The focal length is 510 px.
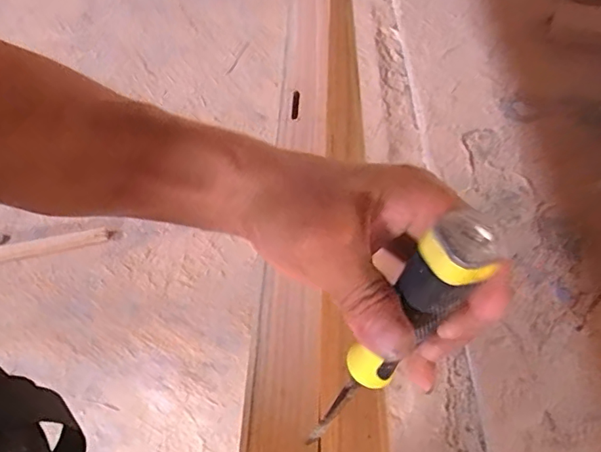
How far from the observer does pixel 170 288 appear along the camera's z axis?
42.05 inches

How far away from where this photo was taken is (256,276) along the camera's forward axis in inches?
42.07

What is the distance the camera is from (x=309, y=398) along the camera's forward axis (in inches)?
19.04

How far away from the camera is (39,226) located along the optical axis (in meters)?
1.18

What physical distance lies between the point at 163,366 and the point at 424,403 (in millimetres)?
489

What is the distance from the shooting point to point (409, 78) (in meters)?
1.39

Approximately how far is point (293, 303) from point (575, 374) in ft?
1.96

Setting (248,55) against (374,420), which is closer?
(374,420)

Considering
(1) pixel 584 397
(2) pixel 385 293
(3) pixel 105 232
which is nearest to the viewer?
(2) pixel 385 293

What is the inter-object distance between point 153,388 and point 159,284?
0.22m

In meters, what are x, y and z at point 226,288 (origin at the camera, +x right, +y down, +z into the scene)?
(-0.154, 0.130, 1.063)

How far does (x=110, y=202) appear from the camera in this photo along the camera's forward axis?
0.28 metres

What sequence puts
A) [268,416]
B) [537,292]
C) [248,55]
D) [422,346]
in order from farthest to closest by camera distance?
[248,55], [537,292], [268,416], [422,346]

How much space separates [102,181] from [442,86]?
1.17 m

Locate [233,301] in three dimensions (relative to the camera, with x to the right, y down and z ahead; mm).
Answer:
(-138, 154, 1043)

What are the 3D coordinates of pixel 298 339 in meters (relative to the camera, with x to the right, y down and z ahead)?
(-0.002, 0.112, 0.501)

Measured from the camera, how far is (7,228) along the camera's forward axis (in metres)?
1.18

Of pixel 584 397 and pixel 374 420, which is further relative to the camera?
pixel 584 397

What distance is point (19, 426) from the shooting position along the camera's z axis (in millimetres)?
339

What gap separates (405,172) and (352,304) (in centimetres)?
6.4

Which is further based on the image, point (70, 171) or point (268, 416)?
point (268, 416)

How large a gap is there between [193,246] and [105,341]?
0.26m

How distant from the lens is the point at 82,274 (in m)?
1.10
